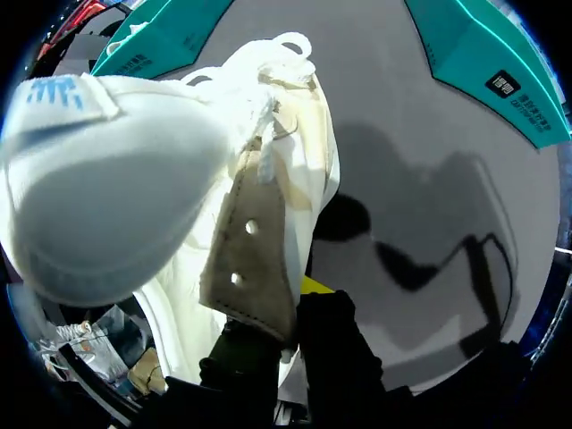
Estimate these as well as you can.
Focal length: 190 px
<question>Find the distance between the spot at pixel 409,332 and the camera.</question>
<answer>~18.6 centimetres</answer>
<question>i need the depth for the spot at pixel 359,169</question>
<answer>~20.2 centimetres</answer>
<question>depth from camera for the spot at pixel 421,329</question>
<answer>~18.2 centimetres</answer>
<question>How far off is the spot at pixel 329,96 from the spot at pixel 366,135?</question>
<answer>~6.8 centimetres</answer>
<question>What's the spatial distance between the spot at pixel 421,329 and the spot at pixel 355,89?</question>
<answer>~34.6 centimetres</answer>
